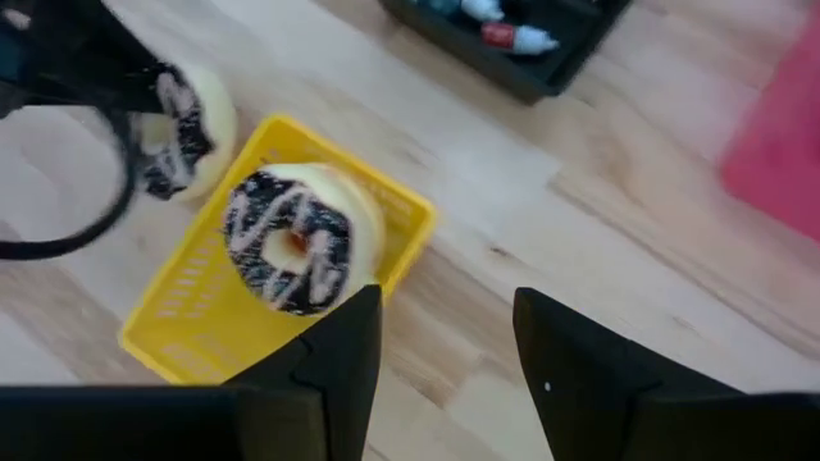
[request] How far should I advance the hand so its fingertips are level with the yellow basket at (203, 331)?
[reply] 13.1 cm
[request] Please give the horizontal and the vertical move that line up the jaws with the yellow basket.
[reply] left: 14.5 cm, then down: 9.8 cm
